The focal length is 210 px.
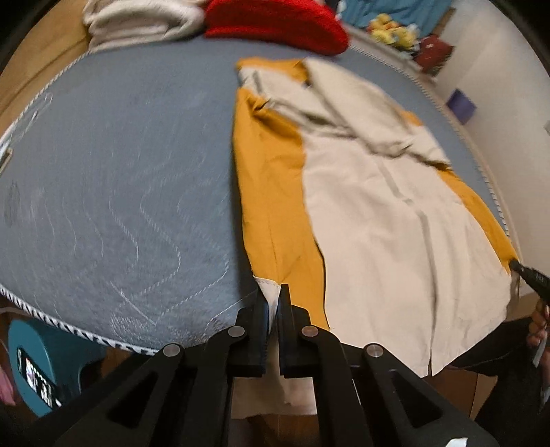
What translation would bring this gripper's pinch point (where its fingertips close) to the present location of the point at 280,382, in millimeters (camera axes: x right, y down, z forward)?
(6, 89, 12)

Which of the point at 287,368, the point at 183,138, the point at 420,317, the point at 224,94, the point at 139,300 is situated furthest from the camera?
the point at 224,94

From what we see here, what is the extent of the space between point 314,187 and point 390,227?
11.1cm

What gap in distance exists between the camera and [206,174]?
0.797ft

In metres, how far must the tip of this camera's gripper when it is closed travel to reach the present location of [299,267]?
0.062

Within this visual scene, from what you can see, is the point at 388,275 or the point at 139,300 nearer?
the point at 139,300

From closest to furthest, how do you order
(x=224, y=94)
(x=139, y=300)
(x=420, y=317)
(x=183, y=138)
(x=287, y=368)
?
(x=287, y=368)
(x=139, y=300)
(x=420, y=317)
(x=183, y=138)
(x=224, y=94)

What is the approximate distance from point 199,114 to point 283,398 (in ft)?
1.286

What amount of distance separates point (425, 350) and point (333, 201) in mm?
232

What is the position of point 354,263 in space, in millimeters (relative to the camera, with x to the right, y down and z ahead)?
(87, 33, 213)

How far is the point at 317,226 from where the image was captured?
8.69 inches

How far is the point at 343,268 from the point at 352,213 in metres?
0.070

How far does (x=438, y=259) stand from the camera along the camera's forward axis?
242 mm

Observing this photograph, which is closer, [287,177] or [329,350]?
[329,350]

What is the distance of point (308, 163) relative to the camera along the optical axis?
0.260 meters

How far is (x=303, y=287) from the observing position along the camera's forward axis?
182 millimetres

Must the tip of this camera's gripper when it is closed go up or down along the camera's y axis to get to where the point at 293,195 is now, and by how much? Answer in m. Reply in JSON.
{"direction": "up", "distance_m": 0.076}

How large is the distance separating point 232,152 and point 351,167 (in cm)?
17.7

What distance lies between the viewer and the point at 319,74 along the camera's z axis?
0.355 m

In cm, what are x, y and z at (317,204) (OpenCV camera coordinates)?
(5.0, -3.3, 23.5)

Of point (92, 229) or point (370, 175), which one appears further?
point (370, 175)

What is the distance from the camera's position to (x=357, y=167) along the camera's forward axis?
0.297 meters

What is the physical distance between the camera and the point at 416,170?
1.156 ft

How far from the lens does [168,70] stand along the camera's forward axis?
14.03 inches

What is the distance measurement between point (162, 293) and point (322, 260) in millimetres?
161

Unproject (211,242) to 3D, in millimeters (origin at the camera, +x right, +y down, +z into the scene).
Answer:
(-63, 10, 208)

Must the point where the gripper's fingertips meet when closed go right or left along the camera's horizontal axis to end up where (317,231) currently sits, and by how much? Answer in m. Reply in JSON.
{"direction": "right", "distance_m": 0.046}
